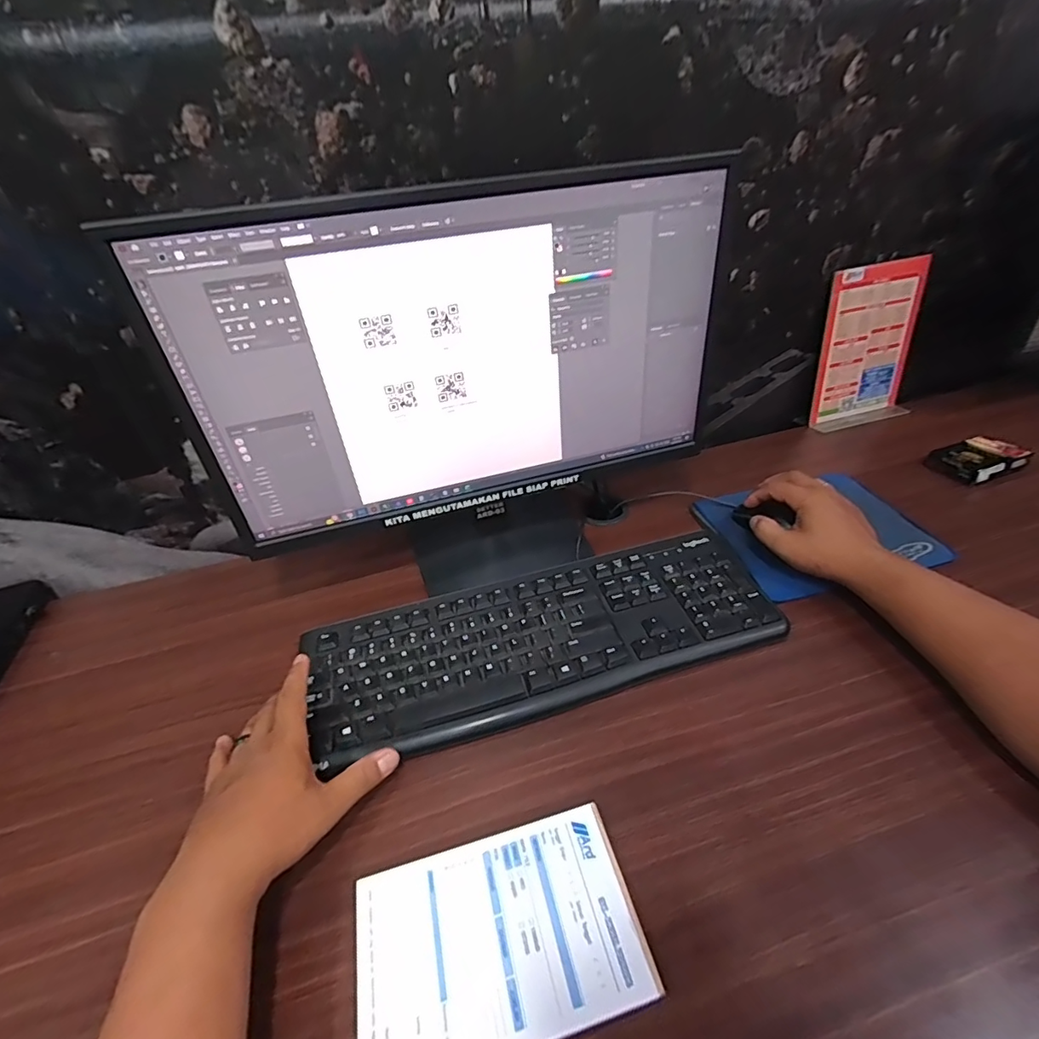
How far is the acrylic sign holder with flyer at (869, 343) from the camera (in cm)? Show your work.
Opposite edges: (883, 263), (855, 425)
True size ≈ 23.5 cm
Size in pixels = √((883 − 855)² + (425 − 263)²) = 164 px
Focal length ≈ 510 px
Distance from the camera = focal length × true size / size in pixels = 510 × 23.5 / 164 = 73.1 cm
